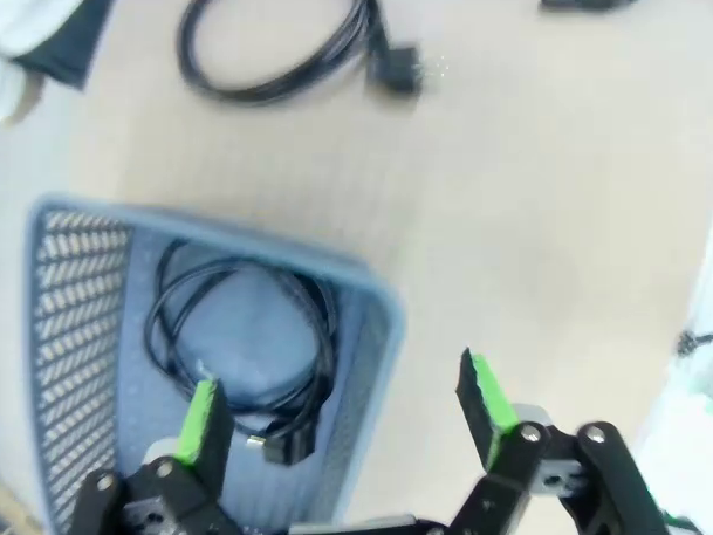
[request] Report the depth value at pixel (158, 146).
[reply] 12.1 inches.
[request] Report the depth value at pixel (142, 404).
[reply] 13.6 inches.
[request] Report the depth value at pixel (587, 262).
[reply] 12.5 inches.
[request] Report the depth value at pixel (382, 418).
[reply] 13.5 inches.
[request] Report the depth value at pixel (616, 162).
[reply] 11.9 inches.
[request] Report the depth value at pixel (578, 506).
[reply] 3.5 inches.
